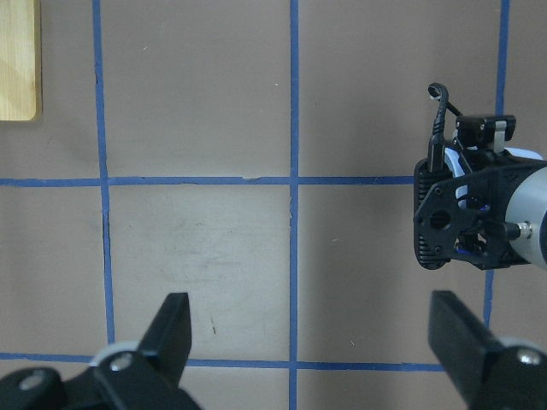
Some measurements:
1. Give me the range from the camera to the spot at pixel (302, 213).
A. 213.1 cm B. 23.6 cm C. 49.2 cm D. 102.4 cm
C
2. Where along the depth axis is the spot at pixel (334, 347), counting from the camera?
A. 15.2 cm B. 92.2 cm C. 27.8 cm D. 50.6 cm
D
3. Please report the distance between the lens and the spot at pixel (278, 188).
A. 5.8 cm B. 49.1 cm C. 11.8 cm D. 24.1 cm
B
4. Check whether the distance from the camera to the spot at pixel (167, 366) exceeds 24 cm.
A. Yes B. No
B
